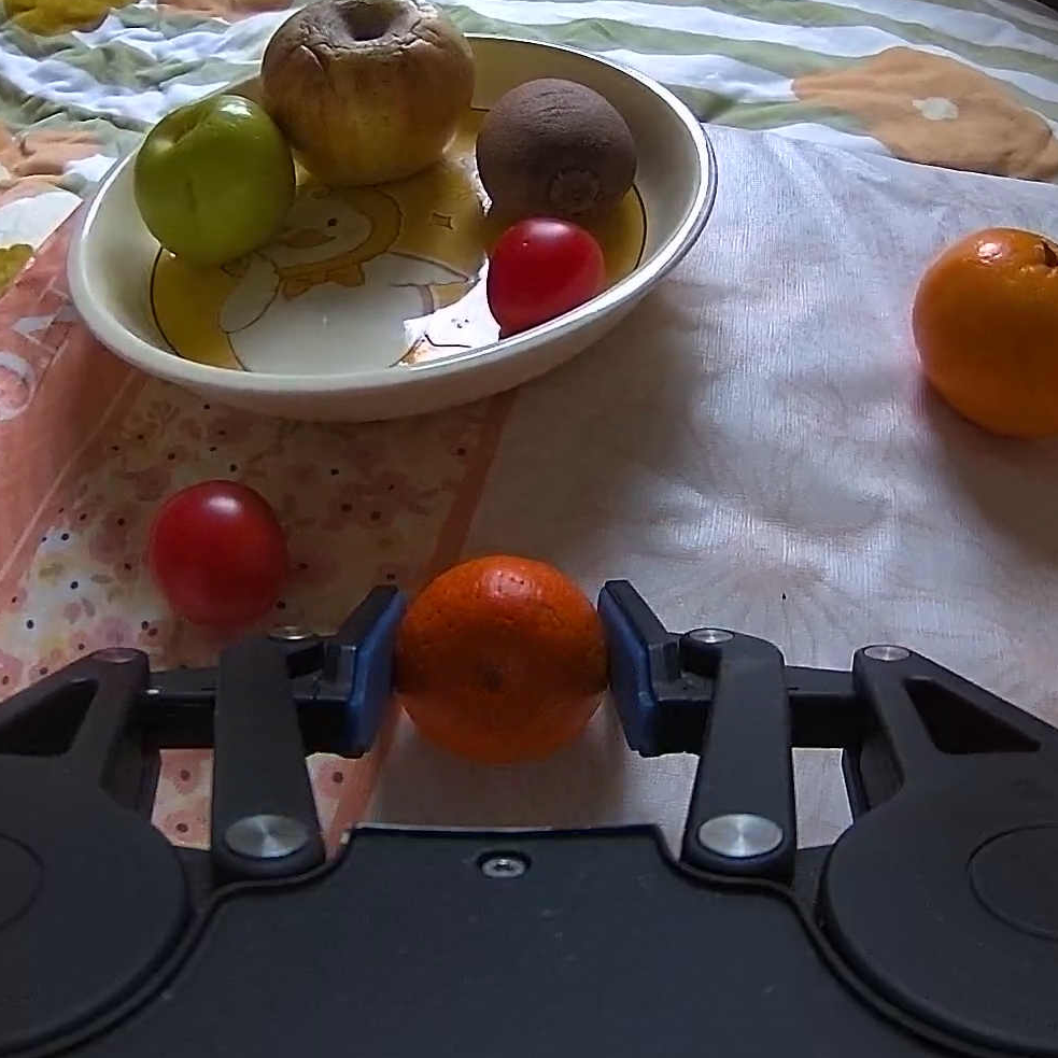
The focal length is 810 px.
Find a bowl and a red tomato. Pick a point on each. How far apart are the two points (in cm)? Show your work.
Bowl: at (361, 319), depth: about 22.7 cm
Red tomato: at (547, 265), depth: about 20.1 cm
Gap in the image plane: about 5.3 cm
Depth gap = 22.7 - 20.1 = 2.6 cm
Distance = sqrt(gap in the image plane^2 + depth gap^2) = sqrt(5.3^2 + 2.6^2) = 5.9 cm
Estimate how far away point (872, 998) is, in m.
0.042
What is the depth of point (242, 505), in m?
0.165
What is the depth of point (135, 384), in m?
0.223
